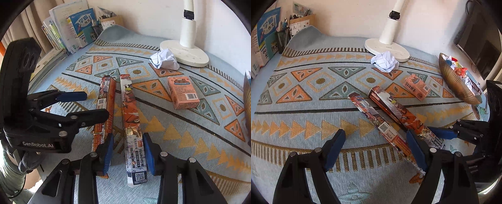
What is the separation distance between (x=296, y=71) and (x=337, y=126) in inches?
6.77

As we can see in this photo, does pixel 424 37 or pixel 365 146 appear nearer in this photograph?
pixel 365 146

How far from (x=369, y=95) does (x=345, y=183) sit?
13.7 cm

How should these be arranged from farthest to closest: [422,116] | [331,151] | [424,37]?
[424,37], [422,116], [331,151]

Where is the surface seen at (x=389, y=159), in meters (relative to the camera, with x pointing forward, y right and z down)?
(0.115, 0.018, 0.074)

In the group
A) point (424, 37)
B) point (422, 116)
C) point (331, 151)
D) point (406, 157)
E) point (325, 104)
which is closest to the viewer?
point (331, 151)

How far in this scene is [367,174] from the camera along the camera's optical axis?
0.320ft

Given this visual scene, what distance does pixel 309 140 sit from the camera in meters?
0.10

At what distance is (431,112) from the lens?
7.20 inches

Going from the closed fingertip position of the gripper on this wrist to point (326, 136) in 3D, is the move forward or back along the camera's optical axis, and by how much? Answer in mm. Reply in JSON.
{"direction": "back", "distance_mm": 19}

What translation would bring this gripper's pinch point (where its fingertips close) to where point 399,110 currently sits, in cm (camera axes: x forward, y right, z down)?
(1.2, 3.7, -2.5)

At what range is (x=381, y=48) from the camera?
0.26m

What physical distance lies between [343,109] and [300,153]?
0.311 feet

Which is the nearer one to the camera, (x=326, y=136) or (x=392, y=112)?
(x=326, y=136)

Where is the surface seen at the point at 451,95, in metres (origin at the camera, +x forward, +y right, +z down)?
(0.261, 0.268, -0.035)

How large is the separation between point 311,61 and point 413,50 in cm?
42.2

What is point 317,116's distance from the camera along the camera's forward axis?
0.12 meters

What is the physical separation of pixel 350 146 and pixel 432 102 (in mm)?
201

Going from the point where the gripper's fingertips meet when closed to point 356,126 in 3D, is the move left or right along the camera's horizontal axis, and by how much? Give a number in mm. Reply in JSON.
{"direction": "left", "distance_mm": 26}

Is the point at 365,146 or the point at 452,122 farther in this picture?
the point at 452,122

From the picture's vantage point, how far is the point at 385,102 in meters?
0.14

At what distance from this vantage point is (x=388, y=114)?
6.05 inches

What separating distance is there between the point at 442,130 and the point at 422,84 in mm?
112

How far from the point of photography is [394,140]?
11.8 cm

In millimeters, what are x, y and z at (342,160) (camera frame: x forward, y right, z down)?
(101, -41, 69)

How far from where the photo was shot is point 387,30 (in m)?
0.25

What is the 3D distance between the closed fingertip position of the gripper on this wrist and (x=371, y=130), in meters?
0.007
